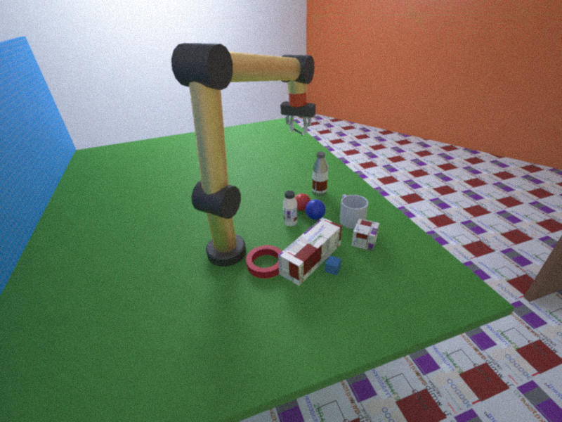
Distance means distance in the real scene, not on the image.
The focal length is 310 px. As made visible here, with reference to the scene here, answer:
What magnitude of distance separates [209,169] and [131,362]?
44.6cm

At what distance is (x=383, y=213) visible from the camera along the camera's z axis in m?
1.040

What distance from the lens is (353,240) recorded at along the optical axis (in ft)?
2.957

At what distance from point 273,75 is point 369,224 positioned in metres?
0.501

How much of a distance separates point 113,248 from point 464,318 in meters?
0.970

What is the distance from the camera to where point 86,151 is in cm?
158.4

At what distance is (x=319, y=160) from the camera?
42.31 inches

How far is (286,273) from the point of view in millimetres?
808

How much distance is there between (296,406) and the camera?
4.549 ft

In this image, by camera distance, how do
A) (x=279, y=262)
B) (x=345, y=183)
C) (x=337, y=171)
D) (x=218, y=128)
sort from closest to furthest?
1. (x=218, y=128)
2. (x=279, y=262)
3. (x=345, y=183)
4. (x=337, y=171)

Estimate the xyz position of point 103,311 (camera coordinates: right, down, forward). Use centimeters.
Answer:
(-43.4, 24.5, 75.7)

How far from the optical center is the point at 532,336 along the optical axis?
161.3cm

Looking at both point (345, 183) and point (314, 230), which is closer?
point (314, 230)

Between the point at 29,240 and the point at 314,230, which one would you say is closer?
the point at 314,230

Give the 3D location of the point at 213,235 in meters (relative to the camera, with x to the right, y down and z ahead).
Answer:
(-0.181, 0.065, 0.834)

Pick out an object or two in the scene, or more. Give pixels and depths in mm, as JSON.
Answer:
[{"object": "bottle", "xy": [319, 175], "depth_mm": 1092}, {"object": "ball", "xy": [315, 209], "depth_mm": 983}, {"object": "block", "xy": [333, 265], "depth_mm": 806}]

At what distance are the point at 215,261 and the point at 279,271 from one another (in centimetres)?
18.0

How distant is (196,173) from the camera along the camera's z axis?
52.59 inches
